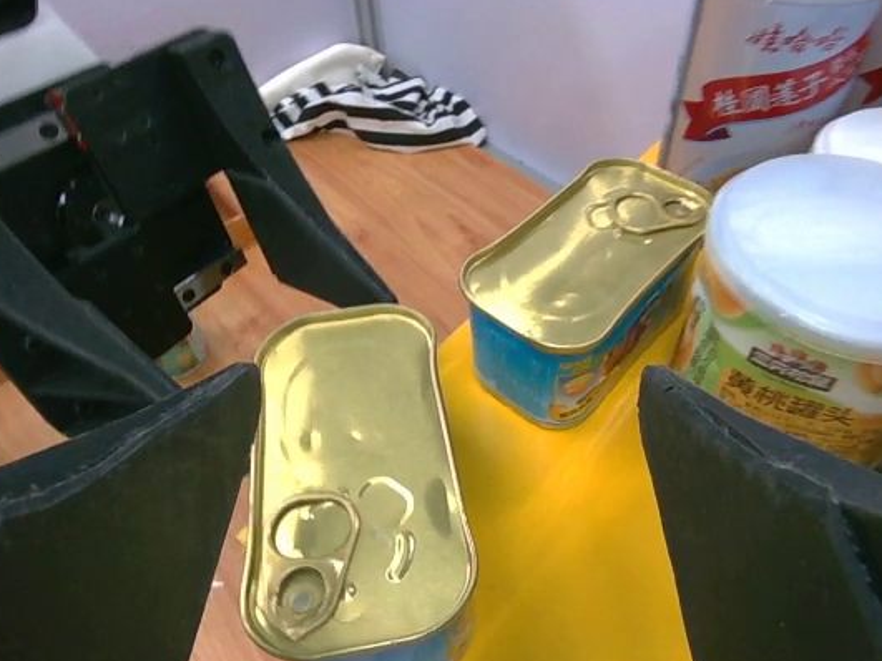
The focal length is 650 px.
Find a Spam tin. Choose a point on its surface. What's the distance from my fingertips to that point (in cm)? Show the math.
Where the fingertips would meet: at (447, 381), depth: about 14.9 cm
Spam tin: at (359, 573), depth: about 15.0 cm
Ahead = object depth - fingertip depth = 15.0 - 14.9 = 0.1 cm
Right of the fingertips: about -2.1 cm
Down from the fingertips: about 4.5 cm
Total distance = sqrt(ahead^2 + right^2 + down^2) = sqrt(0.1^2 + (-2.1)^2 + 4.5^2) = 5.0 cm
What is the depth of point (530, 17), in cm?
79.9
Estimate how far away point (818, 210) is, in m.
0.18
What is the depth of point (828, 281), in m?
0.16
